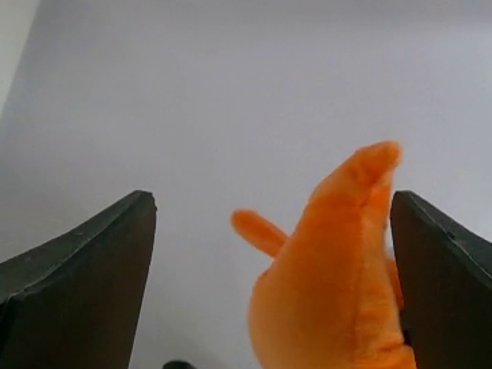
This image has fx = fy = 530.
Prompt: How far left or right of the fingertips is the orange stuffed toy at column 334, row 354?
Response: right: 1.9 cm

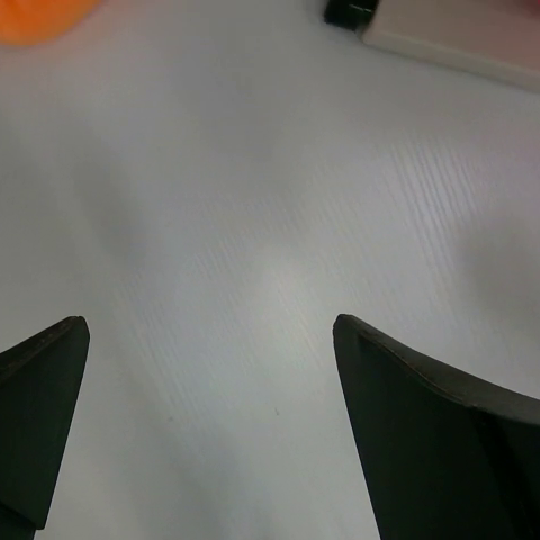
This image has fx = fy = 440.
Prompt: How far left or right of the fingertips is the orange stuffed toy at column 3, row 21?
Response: left: 12.7 cm

